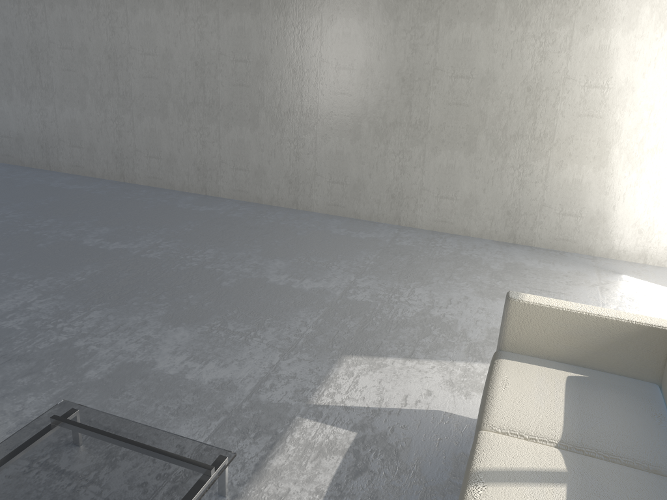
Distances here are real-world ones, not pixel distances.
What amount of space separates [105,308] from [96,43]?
3572 millimetres

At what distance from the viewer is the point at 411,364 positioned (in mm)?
2911

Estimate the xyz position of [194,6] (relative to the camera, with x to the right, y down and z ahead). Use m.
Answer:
(-1.27, -2.22, 5.26)

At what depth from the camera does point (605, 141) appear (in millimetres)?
4414

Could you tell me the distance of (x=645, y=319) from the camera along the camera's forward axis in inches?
85.1

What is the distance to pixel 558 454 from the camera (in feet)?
5.67

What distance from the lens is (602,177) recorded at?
4497 millimetres

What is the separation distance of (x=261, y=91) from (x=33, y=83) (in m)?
2.71

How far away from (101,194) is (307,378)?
377 cm

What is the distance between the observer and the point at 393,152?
16.5 ft

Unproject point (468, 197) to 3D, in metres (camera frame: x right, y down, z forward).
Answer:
(1.15, -0.45, 4.90)

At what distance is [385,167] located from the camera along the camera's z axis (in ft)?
16.7

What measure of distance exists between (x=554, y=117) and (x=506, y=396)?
313 cm

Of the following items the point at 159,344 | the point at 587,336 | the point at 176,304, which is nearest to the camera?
the point at 587,336

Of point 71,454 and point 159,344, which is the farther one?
point 159,344

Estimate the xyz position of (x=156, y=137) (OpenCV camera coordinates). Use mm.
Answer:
(-1782, -1132, 5820)

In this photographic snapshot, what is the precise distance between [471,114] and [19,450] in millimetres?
3950

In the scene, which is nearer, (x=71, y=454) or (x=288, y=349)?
(x=71, y=454)

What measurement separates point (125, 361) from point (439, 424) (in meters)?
1.51

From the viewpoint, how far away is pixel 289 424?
2397 mm

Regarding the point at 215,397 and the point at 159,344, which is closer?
the point at 215,397

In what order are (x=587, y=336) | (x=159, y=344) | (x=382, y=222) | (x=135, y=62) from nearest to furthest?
(x=587, y=336), (x=159, y=344), (x=382, y=222), (x=135, y=62)

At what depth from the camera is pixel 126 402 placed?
247cm
